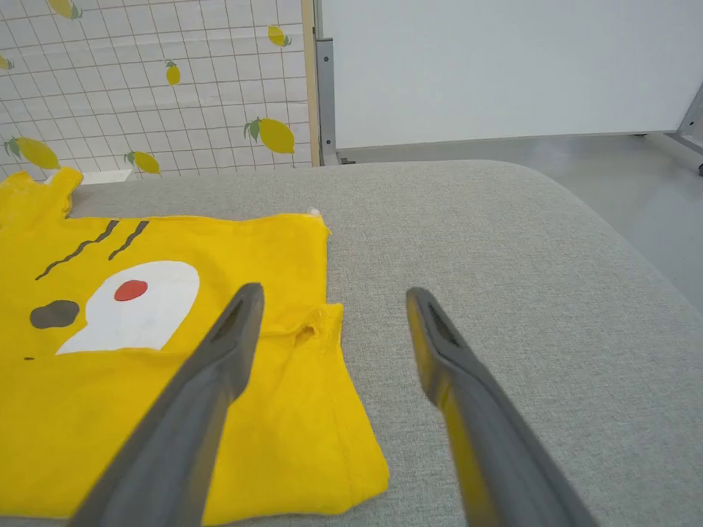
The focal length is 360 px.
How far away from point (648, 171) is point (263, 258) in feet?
4.197

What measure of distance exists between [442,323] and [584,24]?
1206mm

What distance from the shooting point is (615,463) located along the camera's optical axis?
0.645 feet

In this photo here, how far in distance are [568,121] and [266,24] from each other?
928 millimetres

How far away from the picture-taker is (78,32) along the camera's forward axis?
2.203 feet

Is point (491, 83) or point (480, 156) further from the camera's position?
point (480, 156)

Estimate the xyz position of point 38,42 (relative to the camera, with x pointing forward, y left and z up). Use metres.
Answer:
(0.670, 0.638, 0.453)

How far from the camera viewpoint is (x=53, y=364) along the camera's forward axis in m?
0.212

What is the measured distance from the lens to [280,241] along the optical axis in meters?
0.292

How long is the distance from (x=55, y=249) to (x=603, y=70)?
132.1 cm

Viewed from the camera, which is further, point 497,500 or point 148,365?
point 148,365

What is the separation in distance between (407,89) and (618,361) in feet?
3.038

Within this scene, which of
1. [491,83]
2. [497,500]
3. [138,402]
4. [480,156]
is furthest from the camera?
[480,156]

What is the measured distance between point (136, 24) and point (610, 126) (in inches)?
51.97

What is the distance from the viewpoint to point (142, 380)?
208 millimetres

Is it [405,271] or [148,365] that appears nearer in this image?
[148,365]

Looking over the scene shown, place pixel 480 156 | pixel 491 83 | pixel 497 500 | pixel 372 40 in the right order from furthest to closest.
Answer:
pixel 480 156
pixel 491 83
pixel 372 40
pixel 497 500

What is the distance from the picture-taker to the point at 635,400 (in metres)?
0.223

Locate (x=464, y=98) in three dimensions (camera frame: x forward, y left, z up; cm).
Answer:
(103.8, -31.7, 46.1)

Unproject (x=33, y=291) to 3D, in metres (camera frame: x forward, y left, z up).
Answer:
(0.257, 0.244, -0.022)

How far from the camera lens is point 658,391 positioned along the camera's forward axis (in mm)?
228

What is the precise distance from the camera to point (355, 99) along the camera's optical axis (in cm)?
99.7

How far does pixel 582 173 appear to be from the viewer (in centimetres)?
110.8
